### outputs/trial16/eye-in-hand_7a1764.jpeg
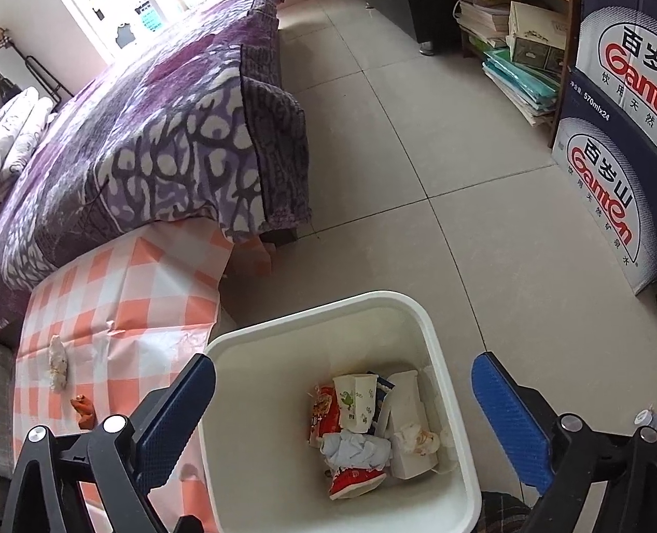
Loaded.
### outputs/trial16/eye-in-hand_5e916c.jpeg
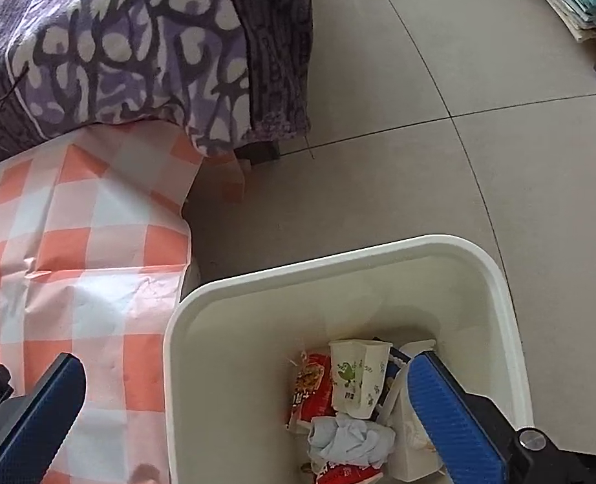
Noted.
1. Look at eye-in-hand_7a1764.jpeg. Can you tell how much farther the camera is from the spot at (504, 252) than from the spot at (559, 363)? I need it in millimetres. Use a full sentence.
How much farther the spot at (504, 252) is than the spot at (559, 363) from the camera: 111 mm.
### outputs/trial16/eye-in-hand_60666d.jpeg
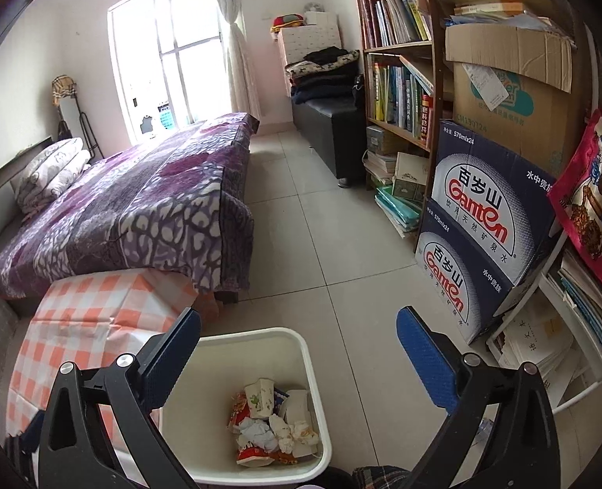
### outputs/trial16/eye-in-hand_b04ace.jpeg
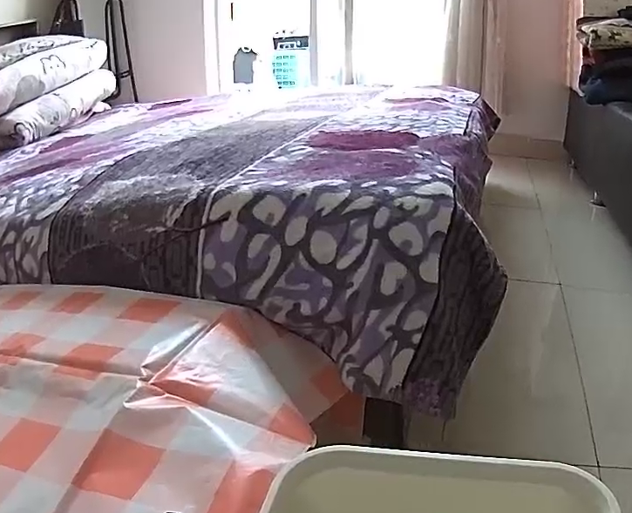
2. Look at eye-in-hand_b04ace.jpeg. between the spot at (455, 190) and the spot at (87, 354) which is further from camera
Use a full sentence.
Between the spot at (455, 190) and the spot at (87, 354), the more distant from the lens is the spot at (455, 190).
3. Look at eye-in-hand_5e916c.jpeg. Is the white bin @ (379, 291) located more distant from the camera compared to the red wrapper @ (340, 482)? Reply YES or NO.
NO.
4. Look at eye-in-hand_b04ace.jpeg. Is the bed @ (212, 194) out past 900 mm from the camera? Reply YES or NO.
NO.
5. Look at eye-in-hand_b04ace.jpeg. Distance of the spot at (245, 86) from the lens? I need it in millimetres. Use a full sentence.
The z-distance from the camera to the spot at (245, 86) is 2919 mm.
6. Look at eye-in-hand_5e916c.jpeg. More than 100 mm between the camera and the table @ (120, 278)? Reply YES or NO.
YES.
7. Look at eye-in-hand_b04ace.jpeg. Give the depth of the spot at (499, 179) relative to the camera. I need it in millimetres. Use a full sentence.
The scene depth at the spot at (499, 179) is 1997 mm.
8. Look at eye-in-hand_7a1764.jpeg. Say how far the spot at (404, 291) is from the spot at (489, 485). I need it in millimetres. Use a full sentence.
A straight line from the spot at (404, 291) to the spot at (489, 485) would be 359 mm long.
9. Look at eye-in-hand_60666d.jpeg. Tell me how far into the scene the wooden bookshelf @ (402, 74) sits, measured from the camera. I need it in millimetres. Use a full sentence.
Looking through the camera, the wooden bookshelf @ (402, 74) is about 628 mm away.
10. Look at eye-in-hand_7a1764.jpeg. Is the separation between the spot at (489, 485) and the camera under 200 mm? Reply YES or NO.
NO.
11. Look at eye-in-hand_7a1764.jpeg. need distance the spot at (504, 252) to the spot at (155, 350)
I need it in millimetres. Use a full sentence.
The direct distance between the spot at (504, 252) and the spot at (155, 350) works out to 555 mm.
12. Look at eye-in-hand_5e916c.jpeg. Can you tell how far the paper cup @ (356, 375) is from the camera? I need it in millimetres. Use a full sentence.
The z-distance from the camera to the paper cup @ (356, 375) is 384 mm.
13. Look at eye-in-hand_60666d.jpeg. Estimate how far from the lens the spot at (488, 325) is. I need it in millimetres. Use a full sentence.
Along the camera's viewing axis, the spot at (488, 325) is 434 mm out.
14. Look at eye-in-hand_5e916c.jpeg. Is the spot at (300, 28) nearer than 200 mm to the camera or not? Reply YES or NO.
NO.
